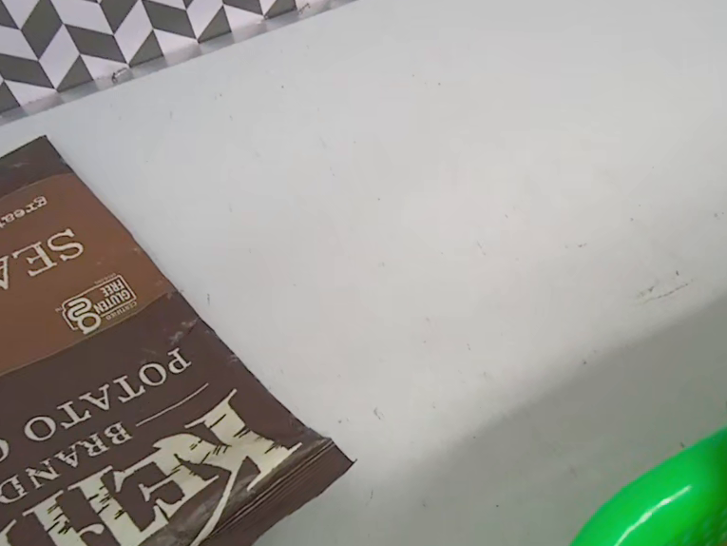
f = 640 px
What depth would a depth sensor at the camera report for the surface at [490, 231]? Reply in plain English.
It's 36 centimeters away.

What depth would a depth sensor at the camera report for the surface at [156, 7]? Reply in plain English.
It's 47 centimeters away.

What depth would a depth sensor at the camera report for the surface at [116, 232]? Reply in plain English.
It's 36 centimeters away.

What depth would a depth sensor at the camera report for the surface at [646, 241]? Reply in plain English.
It's 34 centimeters away.

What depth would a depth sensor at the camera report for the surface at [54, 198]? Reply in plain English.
It's 38 centimeters away.

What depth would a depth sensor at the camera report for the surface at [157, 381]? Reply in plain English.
It's 31 centimeters away.

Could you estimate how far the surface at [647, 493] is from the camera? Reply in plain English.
18 centimeters, roughly.

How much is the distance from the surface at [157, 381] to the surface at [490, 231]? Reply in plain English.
It comes to 19 centimeters.

